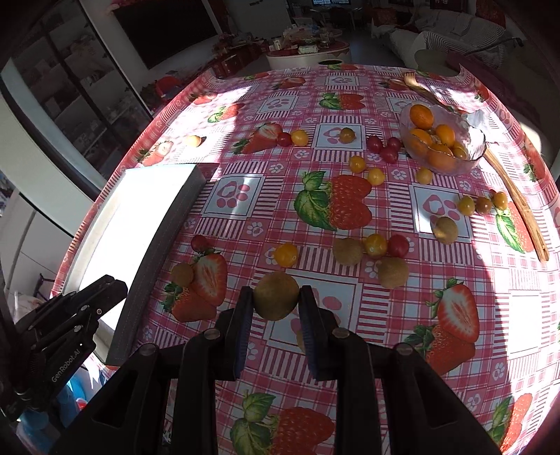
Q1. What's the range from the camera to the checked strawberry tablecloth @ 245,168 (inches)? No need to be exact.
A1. 11 inches.

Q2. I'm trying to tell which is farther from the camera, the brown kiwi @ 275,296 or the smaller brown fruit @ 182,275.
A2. The smaller brown fruit.

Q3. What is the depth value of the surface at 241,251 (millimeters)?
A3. 224 millimeters.

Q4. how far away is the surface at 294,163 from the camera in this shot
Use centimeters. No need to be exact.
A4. 27 centimeters.

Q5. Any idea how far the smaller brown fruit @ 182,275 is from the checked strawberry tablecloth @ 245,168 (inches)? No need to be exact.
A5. 7 inches.

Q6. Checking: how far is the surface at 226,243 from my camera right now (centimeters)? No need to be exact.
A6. 23 centimeters.

